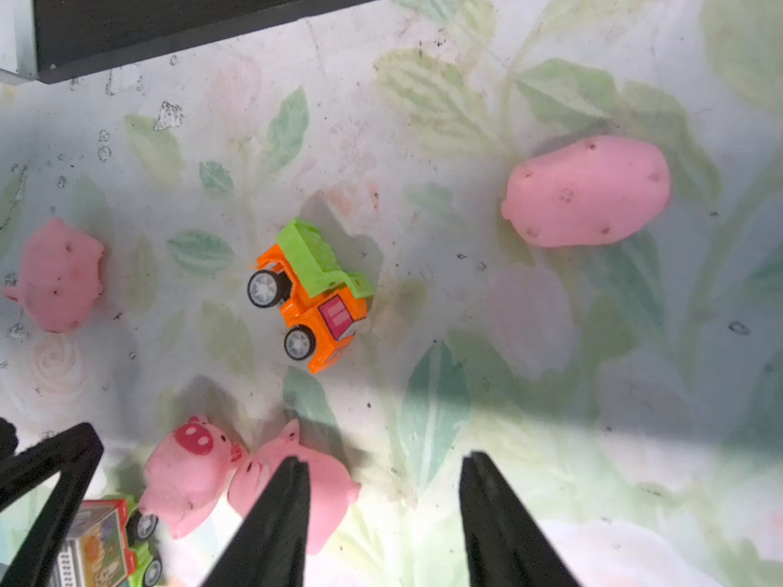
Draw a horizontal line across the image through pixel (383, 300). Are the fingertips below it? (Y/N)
Y.

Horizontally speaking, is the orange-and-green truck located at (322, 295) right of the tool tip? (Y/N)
N

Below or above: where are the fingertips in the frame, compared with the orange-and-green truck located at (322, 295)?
In the frame, the fingertips are below the orange-and-green truck located at (322, 295).

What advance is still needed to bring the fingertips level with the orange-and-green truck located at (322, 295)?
Roughly 6.2 cm ahead of the tips.

